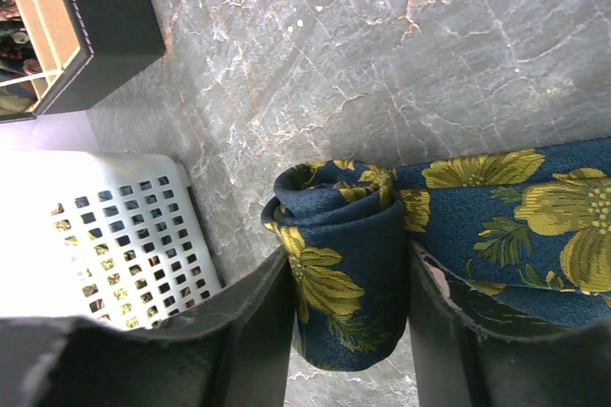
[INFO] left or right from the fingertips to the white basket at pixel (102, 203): left
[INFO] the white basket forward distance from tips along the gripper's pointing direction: 68 mm
